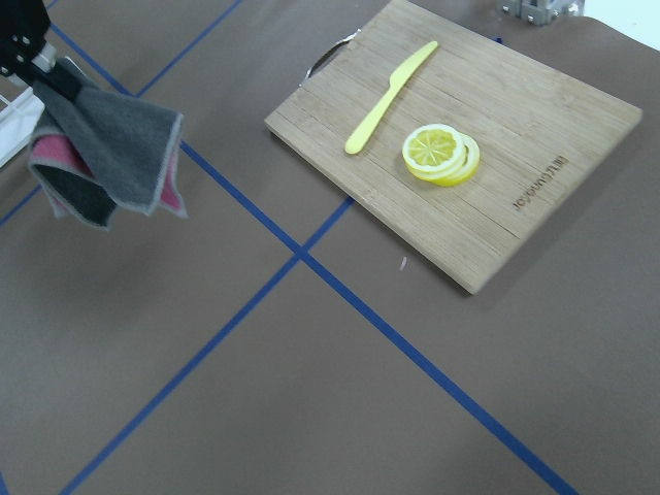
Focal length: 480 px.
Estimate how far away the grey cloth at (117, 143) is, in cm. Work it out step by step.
Actual size: about 12.2 cm
Edges: (46, 109), (167, 168)
Size in the image = sqrt((167 - 46)^2 + (168 - 109)^2) = 135 px
Depth = focal length * actual size / size in the image = 480 * 12.2 / 135 = 43.4 cm
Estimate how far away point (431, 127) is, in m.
0.49
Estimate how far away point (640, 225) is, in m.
0.42
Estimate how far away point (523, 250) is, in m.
0.44
